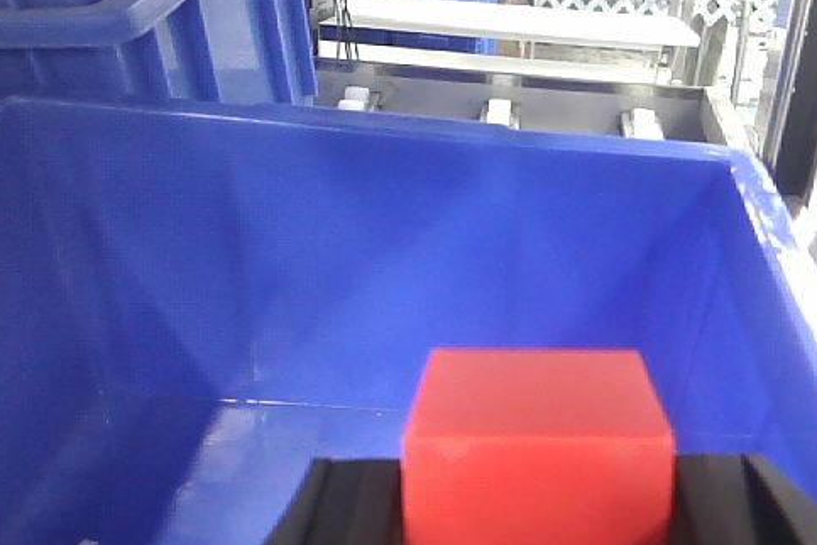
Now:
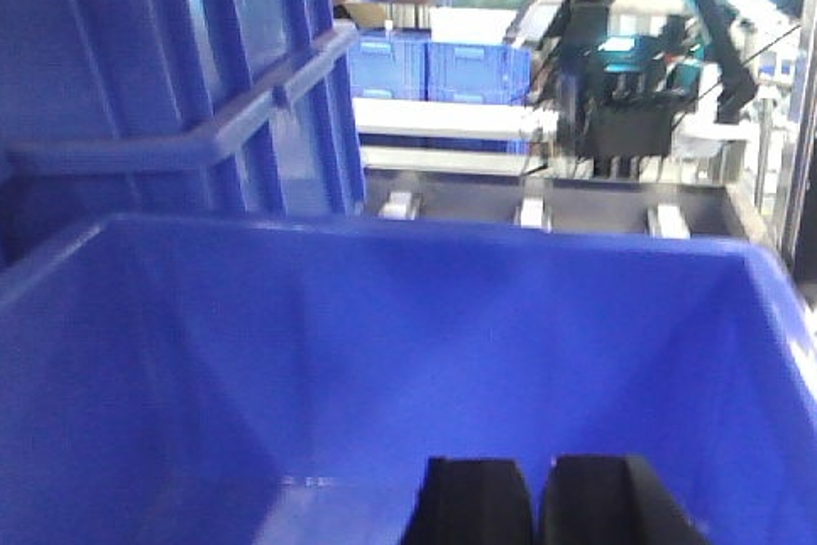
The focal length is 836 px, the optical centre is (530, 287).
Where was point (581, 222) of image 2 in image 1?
[550, 125]
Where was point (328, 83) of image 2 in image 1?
out of view
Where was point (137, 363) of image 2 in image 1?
[49, 268]
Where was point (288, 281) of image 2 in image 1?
[218, 180]
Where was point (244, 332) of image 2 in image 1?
[170, 236]
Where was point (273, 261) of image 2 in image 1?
[199, 156]
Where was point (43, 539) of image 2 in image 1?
out of view
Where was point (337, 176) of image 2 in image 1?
[282, 64]
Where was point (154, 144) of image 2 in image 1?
[57, 15]
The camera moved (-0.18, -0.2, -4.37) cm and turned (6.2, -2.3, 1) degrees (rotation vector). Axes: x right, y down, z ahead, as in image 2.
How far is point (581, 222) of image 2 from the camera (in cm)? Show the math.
Match in image 1: (550, 125)
Lens distortion: small
Without the rotation = (550, 125) rotated by (-6.2, 2.3, -1) degrees = (581, 216)
Shift in y = 216 - 222 = -6 px, too small to triangulate
Depth by eye: about 93.6 cm
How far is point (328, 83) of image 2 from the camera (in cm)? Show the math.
Match in image 1: out of view, so can't triangulate
Depth by eye: about 70.1 cm
